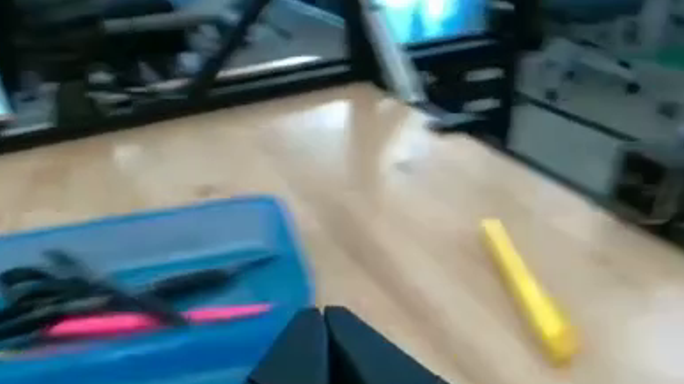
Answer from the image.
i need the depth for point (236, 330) approximately 279 mm
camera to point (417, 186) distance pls approximately 471 mm
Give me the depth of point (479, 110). approximately 789 mm
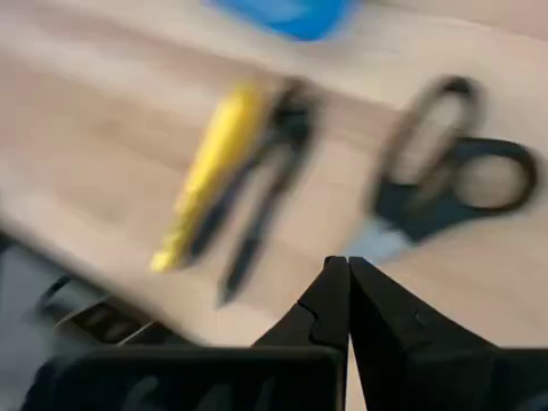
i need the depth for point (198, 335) approximately 261 mm
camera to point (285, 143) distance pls approximately 208 mm
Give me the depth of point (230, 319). approximately 247 mm
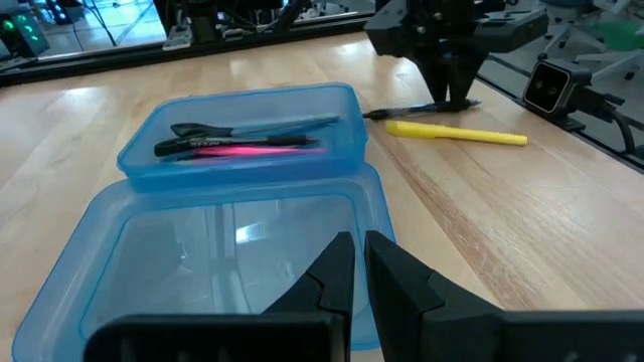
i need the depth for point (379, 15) approximately 309 mm
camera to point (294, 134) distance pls approximately 339 mm
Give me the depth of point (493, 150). approximately 304 mm
